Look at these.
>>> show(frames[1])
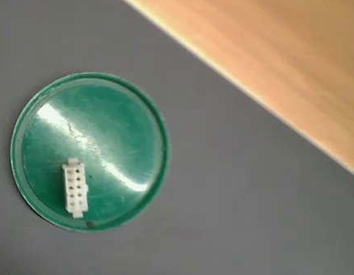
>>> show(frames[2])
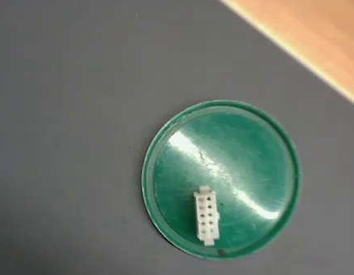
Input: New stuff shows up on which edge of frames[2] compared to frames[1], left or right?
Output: Left.
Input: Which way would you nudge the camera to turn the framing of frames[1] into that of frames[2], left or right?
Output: Left.
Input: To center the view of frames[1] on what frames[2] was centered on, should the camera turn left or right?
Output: Left.
